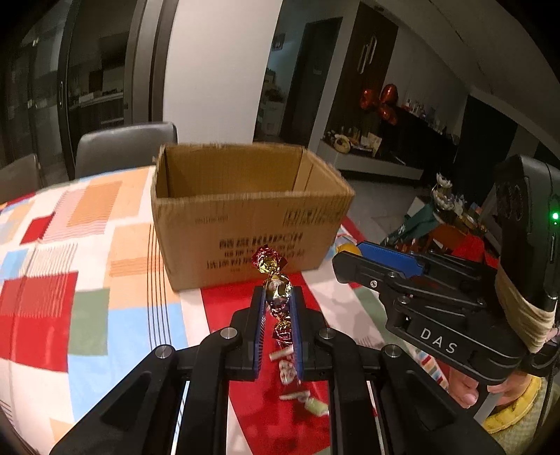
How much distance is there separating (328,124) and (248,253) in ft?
8.12

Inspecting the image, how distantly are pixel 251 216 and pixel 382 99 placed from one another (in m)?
2.87

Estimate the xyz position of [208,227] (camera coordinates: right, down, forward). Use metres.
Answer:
(-0.069, -0.011, 0.209)

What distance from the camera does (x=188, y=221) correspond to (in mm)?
195

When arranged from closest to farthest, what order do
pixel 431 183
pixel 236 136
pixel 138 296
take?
pixel 138 296 → pixel 236 136 → pixel 431 183

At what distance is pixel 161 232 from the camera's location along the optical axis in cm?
19.2

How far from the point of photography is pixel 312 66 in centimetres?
227.2

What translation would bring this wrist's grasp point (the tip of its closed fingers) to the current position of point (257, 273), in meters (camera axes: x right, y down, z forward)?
(-0.027, 0.014, 0.169)

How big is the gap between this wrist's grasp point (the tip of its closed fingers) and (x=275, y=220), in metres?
0.12

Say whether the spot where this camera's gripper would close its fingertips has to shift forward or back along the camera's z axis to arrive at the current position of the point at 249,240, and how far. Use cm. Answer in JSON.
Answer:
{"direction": "forward", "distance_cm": 11.4}

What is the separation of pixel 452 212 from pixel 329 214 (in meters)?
2.02

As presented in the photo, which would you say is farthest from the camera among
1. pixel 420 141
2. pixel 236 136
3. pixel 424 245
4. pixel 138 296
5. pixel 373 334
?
pixel 420 141

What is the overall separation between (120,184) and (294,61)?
352.9 centimetres

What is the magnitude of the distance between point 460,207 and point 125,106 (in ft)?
10.33

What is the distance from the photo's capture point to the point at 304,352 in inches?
2.74

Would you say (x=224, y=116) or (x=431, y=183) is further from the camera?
(x=431, y=183)

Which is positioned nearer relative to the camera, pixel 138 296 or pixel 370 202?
pixel 138 296

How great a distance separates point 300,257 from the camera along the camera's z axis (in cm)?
30.6

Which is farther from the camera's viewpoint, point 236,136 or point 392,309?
point 236,136

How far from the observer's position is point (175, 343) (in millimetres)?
219

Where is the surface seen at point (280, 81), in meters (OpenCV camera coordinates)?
(0.059, -2.755, 3.043)

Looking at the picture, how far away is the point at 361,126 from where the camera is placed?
2.32 m

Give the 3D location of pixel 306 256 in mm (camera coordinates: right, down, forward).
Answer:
(42, 26, 309)

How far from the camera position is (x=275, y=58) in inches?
117.95

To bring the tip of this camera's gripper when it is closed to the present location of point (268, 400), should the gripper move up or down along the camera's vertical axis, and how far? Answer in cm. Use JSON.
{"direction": "down", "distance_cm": 14.8}

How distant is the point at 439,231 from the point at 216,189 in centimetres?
58.3

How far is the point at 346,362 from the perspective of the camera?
0.06 metres
